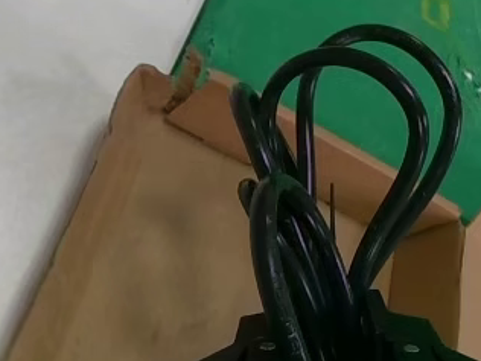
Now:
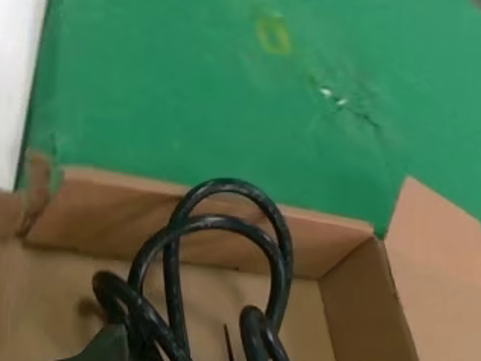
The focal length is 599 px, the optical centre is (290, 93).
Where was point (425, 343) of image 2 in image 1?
[470, 329]
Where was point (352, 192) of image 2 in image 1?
[459, 176]
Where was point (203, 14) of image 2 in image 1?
out of view
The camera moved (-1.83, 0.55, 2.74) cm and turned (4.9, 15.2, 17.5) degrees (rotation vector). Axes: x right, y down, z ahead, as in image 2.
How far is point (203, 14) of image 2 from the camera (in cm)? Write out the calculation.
Match in image 1: out of view, so can't triangulate
Depth by eye ≈ 45.2 cm
